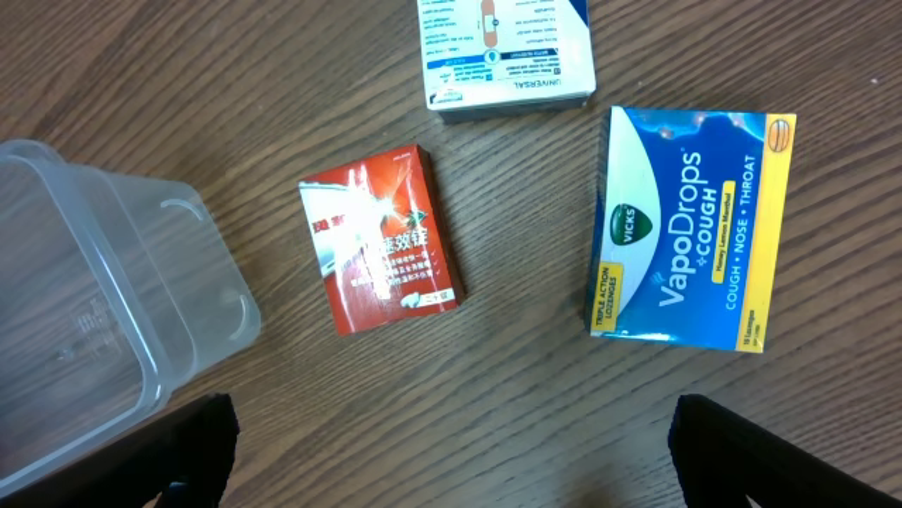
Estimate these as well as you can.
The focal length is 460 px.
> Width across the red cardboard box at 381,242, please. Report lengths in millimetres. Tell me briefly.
The estimated width of the red cardboard box at 381,242 is 71 mm.
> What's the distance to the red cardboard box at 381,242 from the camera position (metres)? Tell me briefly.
The camera is separated from the red cardboard box at 381,242 by 0.237 m.
